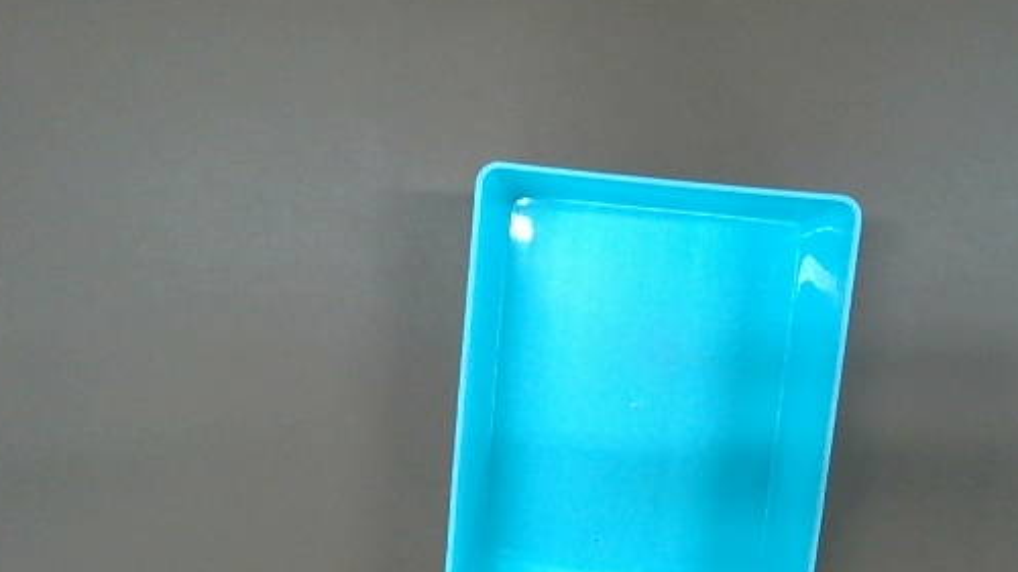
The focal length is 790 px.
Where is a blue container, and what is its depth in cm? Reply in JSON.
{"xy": [654, 342], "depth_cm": 59.9}
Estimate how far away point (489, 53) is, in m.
0.572
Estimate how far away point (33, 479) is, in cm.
60.6
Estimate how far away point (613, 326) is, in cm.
59.7
